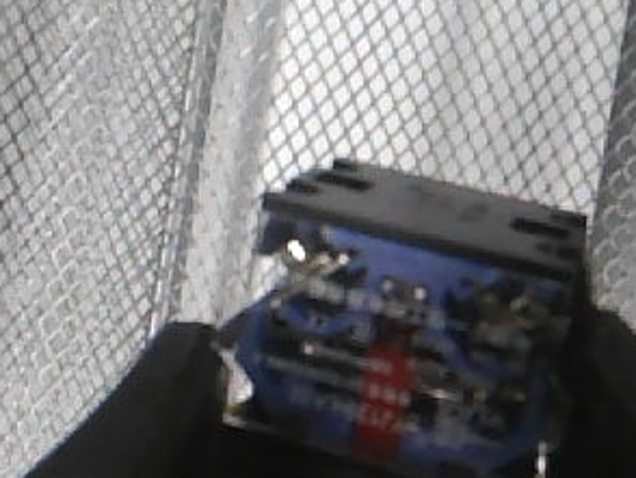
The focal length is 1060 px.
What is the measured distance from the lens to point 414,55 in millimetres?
268

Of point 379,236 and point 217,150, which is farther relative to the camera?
point 217,150

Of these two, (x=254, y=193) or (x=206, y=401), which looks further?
(x=254, y=193)

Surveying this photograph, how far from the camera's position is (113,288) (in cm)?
29.0

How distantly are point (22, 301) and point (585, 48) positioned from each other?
161 millimetres

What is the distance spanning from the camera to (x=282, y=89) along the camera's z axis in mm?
276

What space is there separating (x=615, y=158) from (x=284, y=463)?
0.17 metres

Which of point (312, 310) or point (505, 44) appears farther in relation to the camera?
point (505, 44)

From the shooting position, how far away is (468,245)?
0.11 m

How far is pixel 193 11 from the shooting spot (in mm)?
277

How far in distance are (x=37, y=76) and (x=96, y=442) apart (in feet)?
0.67

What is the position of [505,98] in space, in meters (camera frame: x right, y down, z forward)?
(0.047, -0.036, 0.265)

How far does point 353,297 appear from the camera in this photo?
109 mm

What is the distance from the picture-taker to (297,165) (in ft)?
0.91

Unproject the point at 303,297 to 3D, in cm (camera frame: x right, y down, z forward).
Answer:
(-0.1, 0.6, 11.0)

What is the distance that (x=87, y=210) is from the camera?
0.29 meters

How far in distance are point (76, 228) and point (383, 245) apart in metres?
0.19
